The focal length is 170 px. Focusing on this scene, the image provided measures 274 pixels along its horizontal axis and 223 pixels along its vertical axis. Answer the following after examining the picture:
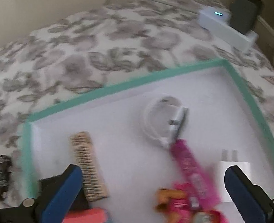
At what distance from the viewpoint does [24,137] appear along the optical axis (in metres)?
0.190

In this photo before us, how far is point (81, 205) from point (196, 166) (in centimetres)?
12.3

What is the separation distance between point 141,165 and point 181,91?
108mm

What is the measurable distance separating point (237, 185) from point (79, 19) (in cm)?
42.0

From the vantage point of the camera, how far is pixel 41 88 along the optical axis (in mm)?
263

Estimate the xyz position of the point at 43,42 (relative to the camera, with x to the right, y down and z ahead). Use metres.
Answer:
(-0.217, -0.158, 0.329)

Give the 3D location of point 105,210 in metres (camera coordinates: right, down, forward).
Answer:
(-0.035, 0.102, 0.155)

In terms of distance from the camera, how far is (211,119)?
0.200m

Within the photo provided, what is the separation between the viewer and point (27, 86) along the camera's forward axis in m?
0.271

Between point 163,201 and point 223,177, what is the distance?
2.48 inches

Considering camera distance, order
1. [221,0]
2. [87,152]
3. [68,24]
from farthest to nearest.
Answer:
[221,0], [68,24], [87,152]

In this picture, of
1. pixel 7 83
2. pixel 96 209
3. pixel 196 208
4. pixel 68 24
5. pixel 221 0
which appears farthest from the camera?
pixel 221 0

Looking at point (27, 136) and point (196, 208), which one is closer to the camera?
point (196, 208)

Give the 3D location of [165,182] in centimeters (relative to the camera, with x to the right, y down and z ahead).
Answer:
(3.0, 7.7, 17.3)

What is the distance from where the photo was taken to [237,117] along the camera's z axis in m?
0.197

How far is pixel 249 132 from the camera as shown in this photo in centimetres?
18.4

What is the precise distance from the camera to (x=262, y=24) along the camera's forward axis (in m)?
0.290

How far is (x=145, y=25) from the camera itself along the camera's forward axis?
0.990 ft

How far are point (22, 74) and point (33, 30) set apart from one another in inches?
6.77

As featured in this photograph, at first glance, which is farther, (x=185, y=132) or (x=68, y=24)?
(x=68, y=24)

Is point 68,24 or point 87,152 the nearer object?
point 87,152

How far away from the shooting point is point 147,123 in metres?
0.191

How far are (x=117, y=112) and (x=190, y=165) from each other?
11.1 cm
